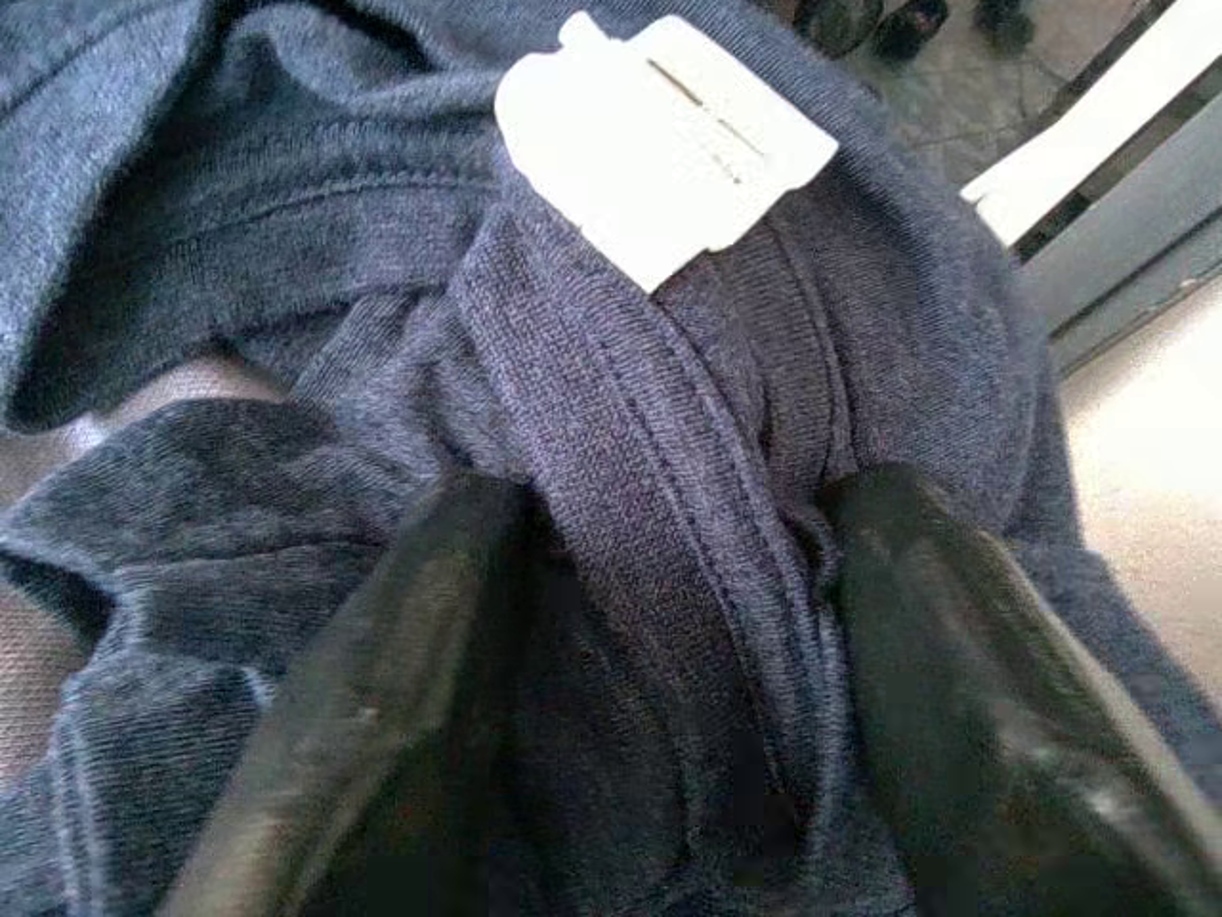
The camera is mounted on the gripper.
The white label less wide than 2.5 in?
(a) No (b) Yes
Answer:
b
